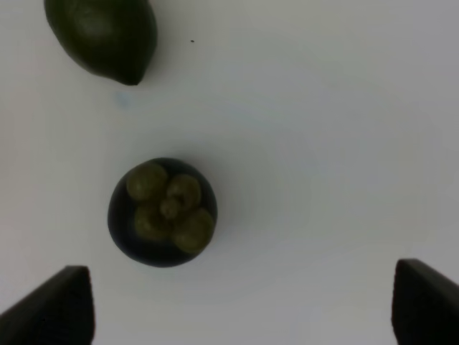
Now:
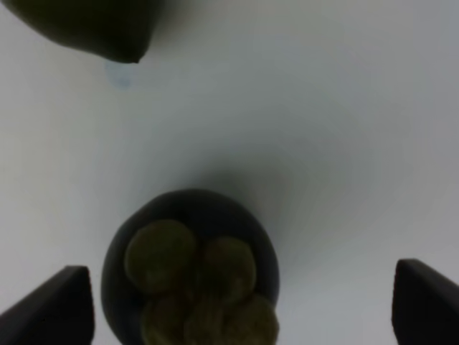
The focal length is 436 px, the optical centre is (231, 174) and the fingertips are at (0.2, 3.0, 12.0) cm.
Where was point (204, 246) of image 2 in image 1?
[172, 178]
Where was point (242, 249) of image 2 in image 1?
[192, 180]
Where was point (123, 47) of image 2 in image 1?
[128, 75]
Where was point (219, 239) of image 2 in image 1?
[180, 175]
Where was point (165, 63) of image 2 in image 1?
[153, 90]
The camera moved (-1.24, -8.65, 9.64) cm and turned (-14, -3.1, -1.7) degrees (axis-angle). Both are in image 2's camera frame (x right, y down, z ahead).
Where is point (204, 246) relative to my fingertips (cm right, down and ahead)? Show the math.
Same point in image 1: (172, 178)
Lens distortion: small
Without the rotation = (172, 178) rotated by (14, 3.1, 1.7) degrees = (196, 68)
Parallax in y = 68 - 246 = -178 px
Pixels from centre = 68 - 174 = -106 px
Depth = (focal length × move down - pixels from centre × move ahead) / parallax = (436 × (-8.65) - (-106) × 9.64) / (-178) = (-3771.4 - (-1021.84)) / (-178) = -2749.56 / (-178) = 15.4 cm
Right of the camera = (x - centre x) × depth / focal length = (204 - 231) × 15.4 / 436 = -1.0 cm
Down from the camera = (y - centre y) × depth / focal length = (246 - 174) × 15.4 / 436 = 2.5 cm
Offset = (right, down, depth) - fingertips = (-1.0, 2.5, 15.4) - (0.2, 3.0, 12.0) = (-1.2, -0.5, 3.4) cm
Would the fingertips close on that exact spot? no
